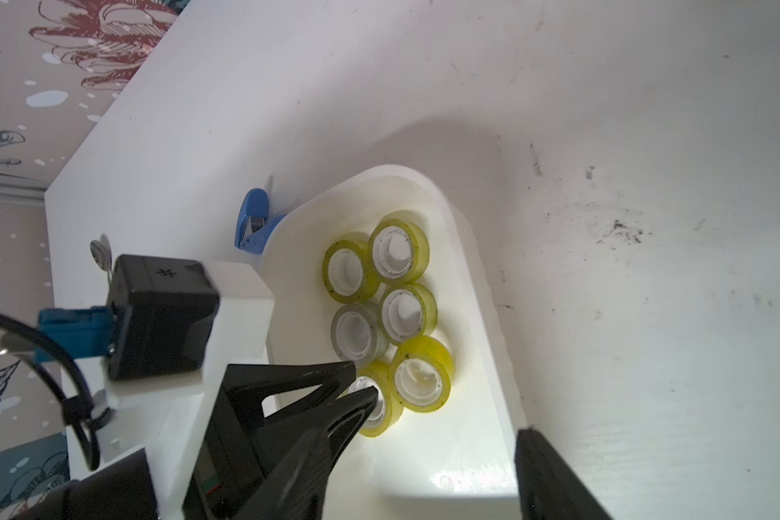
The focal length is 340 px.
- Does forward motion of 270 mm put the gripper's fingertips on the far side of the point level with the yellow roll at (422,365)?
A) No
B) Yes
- B
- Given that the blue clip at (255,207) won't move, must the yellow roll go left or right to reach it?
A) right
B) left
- B
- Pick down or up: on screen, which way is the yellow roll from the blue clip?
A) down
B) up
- A
